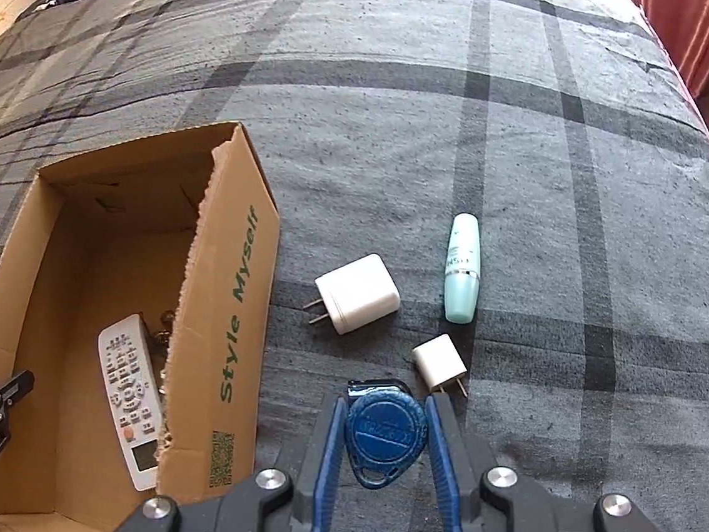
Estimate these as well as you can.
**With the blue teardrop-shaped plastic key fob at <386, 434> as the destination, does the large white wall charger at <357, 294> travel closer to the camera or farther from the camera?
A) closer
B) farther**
A

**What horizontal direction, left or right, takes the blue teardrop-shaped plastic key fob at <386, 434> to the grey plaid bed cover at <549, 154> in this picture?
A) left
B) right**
B

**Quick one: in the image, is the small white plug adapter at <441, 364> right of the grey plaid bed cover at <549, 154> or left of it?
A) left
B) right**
A

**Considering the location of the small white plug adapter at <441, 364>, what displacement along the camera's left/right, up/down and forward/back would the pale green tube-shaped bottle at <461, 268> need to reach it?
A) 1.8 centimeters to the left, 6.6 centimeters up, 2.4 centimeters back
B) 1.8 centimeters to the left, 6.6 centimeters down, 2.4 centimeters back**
B

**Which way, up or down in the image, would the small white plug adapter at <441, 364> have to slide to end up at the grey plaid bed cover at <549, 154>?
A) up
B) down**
A

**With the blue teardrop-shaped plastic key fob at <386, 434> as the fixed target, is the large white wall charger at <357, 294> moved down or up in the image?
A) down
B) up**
A

